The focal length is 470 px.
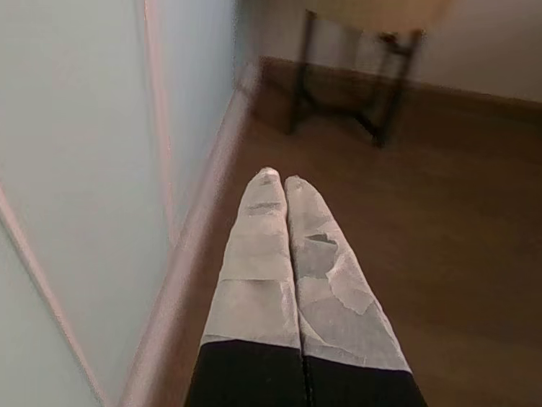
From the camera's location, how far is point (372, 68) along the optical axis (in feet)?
4.792

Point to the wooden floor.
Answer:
(481,282)

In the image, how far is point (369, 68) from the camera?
146.2 centimetres

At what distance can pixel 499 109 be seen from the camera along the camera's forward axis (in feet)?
5.012

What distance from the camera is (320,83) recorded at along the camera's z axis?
1.506 m

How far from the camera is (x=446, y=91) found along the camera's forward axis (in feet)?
4.952
